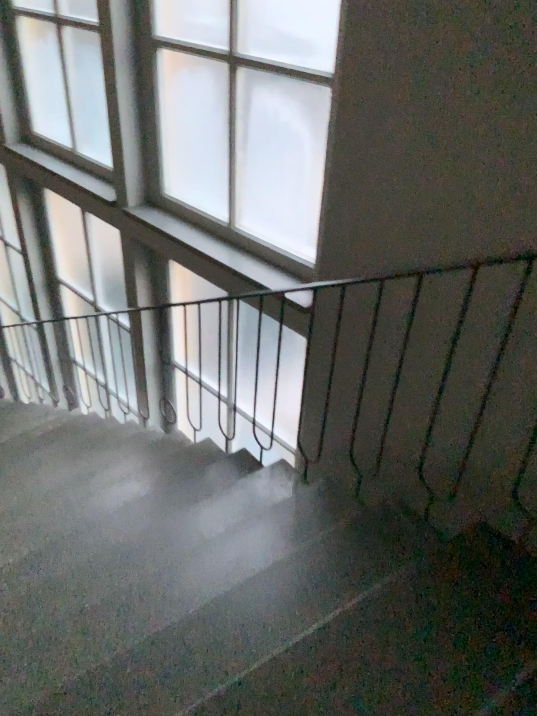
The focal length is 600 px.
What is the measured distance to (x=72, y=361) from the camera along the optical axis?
471cm

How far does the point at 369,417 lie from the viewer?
2.62 metres

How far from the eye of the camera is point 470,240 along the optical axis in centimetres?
198

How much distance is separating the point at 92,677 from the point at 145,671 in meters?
0.13

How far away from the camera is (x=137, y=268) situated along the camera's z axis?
3.95 metres

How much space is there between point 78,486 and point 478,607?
7.07 feet

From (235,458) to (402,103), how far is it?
1717 mm

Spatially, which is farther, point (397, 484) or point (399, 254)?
point (397, 484)

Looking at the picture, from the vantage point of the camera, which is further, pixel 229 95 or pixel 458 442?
pixel 229 95

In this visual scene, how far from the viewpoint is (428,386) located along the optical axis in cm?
235

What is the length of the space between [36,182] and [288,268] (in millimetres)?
2409

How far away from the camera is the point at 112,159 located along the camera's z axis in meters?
3.59

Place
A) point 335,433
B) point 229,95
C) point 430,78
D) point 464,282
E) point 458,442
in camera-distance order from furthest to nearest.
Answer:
point 229,95 > point 335,433 > point 458,442 > point 464,282 > point 430,78

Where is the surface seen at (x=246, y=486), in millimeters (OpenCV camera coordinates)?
(-89, 574, 2520)

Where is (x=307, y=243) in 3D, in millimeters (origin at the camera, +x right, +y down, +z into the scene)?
(191, -508, 2844)

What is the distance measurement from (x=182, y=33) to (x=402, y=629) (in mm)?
2764

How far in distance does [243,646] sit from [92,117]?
352 cm

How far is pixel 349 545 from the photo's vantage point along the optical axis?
187 centimetres

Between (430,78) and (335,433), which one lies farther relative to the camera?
(335,433)

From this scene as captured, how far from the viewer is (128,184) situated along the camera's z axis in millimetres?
3559

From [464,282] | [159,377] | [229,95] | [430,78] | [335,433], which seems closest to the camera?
[430,78]

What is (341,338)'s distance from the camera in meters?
2.59

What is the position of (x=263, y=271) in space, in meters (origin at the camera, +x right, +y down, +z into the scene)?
(-0.02, -0.40, 3.02)
